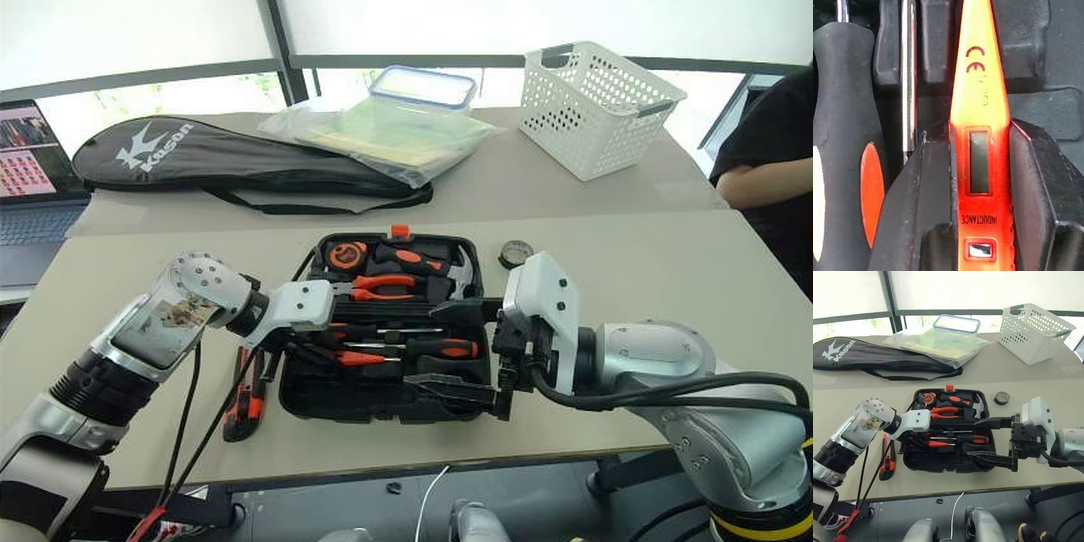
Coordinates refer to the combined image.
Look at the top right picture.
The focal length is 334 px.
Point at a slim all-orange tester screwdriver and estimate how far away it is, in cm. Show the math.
Location: (976, 120)
Opposite edges: (950, 113), (1009, 111)
Span in pixels = sqrt((1009 - 950)**2 + (113 - 111)**2) = 59 px
Actual span ~ 1.7 cm
Depth = focal length * actual span / span in pixels = 334 * 1.7 / 59 = 9.6 cm
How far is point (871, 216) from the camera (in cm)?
9.2
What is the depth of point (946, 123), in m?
0.094
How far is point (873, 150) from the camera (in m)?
0.097
